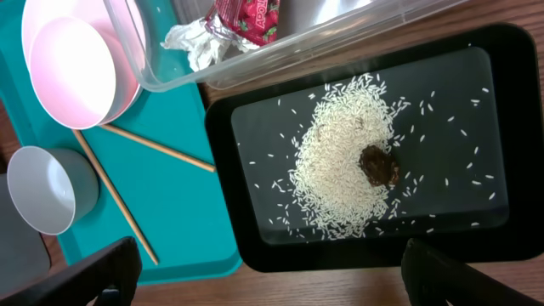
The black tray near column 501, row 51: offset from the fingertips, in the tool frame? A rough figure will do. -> The fingertips will meet the black tray near column 501, row 51 after a gripper-frame move of 185 mm to the right, 54 mm up and 163 mm forward.
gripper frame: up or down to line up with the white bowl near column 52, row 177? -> To aim directly at the white bowl near column 52, row 177, the end effector must shift, in its own frame, down.
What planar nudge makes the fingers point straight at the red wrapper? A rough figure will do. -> Go 19 mm to the left and 79 mm up.
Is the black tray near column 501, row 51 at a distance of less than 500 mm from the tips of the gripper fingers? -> Yes
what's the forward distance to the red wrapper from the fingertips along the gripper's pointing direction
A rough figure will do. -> 187 mm ahead.
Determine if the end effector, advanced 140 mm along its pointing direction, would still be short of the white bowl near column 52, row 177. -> Yes
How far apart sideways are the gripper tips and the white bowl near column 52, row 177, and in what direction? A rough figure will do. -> It comes to 318 mm to the left.
